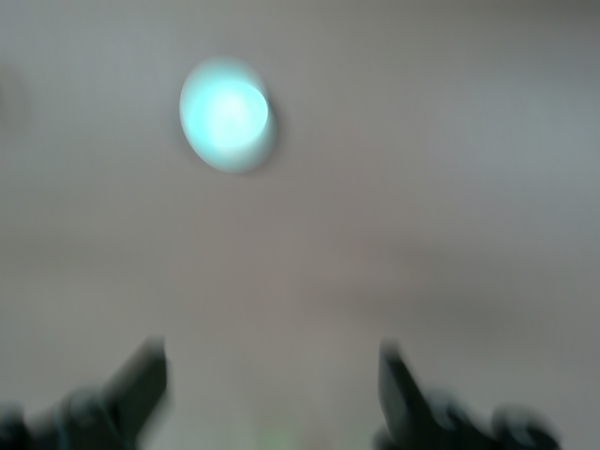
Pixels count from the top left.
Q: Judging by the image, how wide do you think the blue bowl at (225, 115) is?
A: 4.8 inches.
